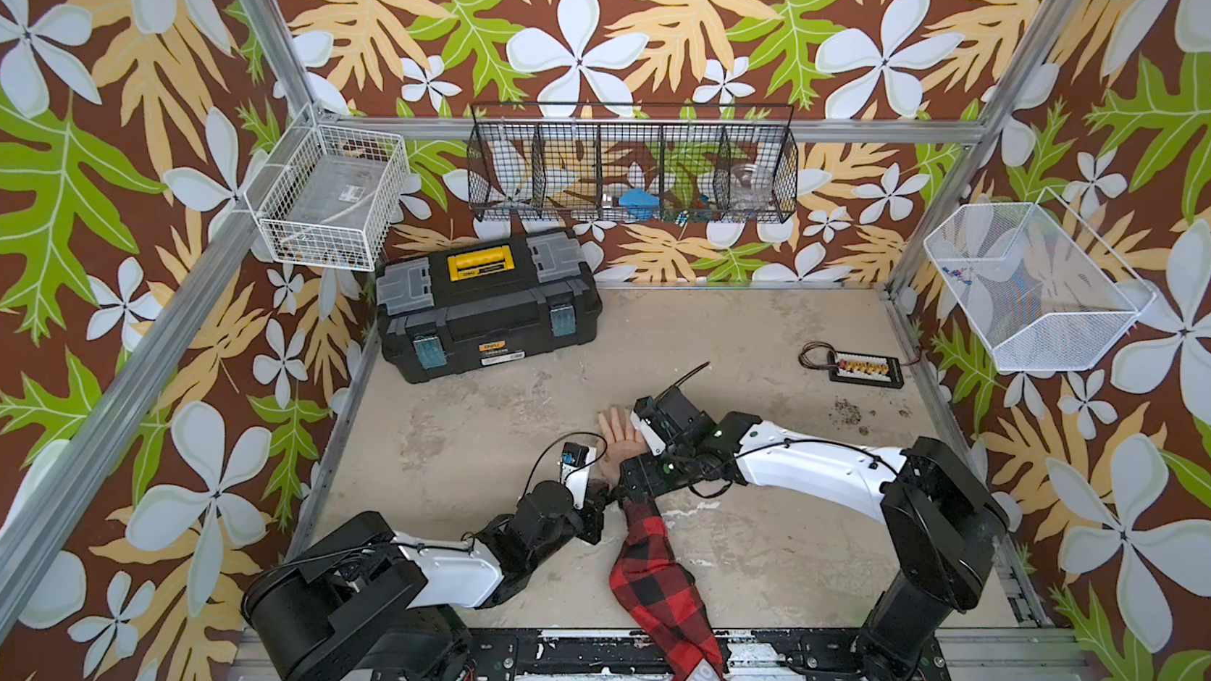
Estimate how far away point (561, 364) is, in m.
1.10
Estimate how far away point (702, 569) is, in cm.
84.7
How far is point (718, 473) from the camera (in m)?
0.64
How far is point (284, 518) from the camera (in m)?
0.88
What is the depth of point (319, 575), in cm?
45.6
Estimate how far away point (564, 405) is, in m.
1.04
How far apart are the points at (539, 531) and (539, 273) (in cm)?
49.7
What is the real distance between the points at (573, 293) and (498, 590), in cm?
52.9
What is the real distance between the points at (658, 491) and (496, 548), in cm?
24.1
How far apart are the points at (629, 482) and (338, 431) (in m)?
0.63
